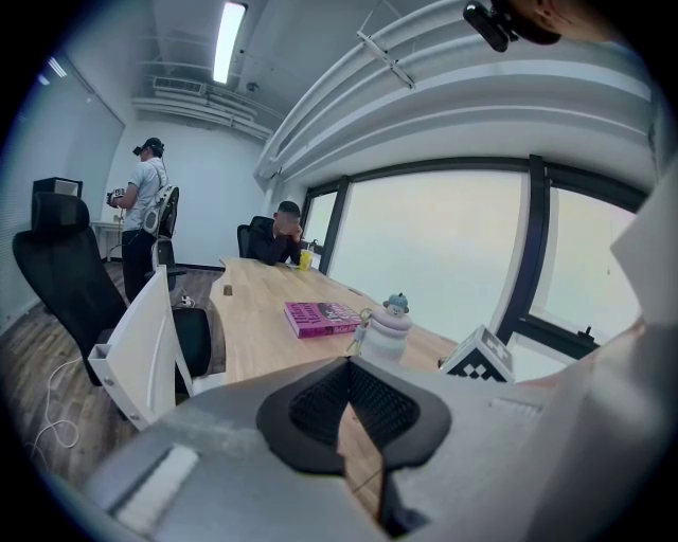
<question>Give me the difference in range between the surface at (376, 181) and the surface at (426, 356), the first being farther.
[A] 21.5 inches
[B] 12.3 inches
[C] 37.5 inches
[D] 65.5 inches</question>
<answer>C</answer>
<question>Quick one: the surface at (433, 312) nearer the lens than the surface at (350, 132)?
[A] No
[B] Yes</question>
<answer>B</answer>
<question>Is the gap between the camera and the surface at (360, 198) smaller than 100 inches?
[A] No
[B] Yes</question>
<answer>B</answer>
<question>Depth comparison between the surface at (208, 252) and the surface at (415, 199): which is farther?
[A] the surface at (208, 252)
[B] the surface at (415, 199)</question>
<answer>A</answer>
